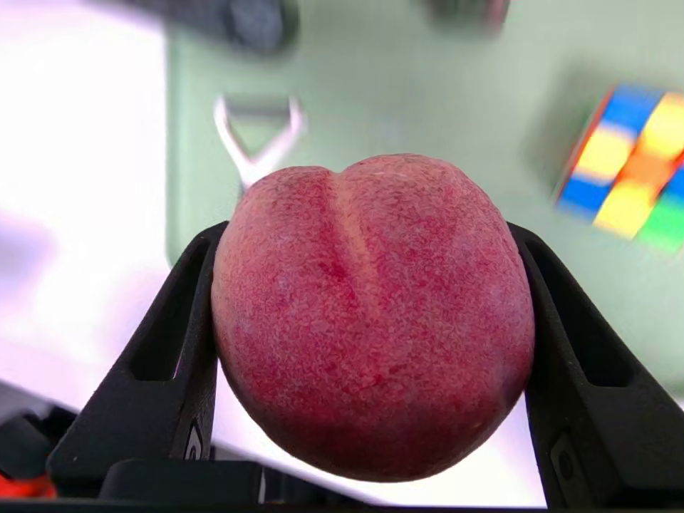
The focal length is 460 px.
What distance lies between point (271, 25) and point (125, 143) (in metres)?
0.180

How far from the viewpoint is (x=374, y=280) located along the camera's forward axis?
0.264ft

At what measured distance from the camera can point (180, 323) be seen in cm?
9.2

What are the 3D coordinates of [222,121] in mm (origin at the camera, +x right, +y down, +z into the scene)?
(-87, -98, 333)

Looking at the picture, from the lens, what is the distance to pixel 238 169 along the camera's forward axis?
0.340m

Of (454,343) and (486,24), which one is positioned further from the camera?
(486,24)

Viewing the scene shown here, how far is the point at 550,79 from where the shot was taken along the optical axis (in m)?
0.262

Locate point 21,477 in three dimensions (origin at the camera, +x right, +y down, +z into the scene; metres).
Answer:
(-0.310, 0.213, 0.427)

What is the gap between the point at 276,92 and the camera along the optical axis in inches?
12.59

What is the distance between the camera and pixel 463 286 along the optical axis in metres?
0.082

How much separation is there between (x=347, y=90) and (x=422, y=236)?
242 millimetres

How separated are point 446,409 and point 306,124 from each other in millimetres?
269

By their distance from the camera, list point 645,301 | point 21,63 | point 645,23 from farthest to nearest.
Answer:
point 21,63 > point 645,301 > point 645,23

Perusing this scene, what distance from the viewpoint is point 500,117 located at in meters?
0.275

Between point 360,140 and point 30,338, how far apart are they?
1.345 feet

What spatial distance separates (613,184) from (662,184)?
0.019 meters

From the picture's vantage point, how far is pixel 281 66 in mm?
315

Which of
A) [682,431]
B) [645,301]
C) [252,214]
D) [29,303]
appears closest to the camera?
[682,431]

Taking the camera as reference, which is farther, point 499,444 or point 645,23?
point 499,444

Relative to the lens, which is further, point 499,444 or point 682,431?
point 499,444

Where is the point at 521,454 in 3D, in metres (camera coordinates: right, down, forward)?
(0.119, 0.131, 0.309)

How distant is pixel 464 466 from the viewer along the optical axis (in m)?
0.324

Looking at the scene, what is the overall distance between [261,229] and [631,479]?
0.069 meters
